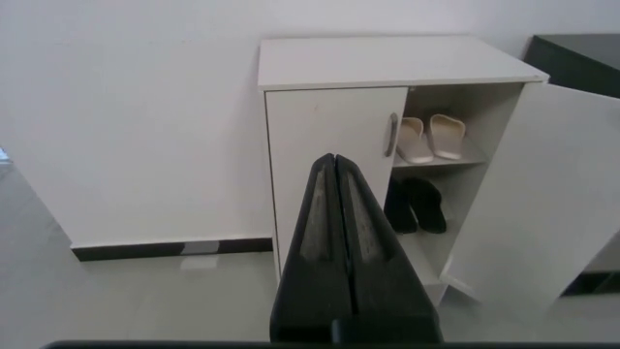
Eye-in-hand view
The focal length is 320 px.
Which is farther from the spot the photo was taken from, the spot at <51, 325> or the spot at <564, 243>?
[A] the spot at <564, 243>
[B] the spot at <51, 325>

[B] the spot at <51, 325>

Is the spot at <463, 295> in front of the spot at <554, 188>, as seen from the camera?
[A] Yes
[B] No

[B] No

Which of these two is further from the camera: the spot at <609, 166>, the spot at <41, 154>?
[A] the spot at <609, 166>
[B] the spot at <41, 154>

[B] the spot at <41, 154>

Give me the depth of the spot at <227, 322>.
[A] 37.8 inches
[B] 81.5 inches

[A] 37.8 inches

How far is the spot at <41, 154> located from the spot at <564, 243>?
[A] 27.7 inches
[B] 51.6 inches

[B] 51.6 inches

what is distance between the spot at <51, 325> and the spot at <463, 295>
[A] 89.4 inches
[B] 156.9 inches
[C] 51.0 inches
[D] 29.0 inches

[C] 51.0 inches

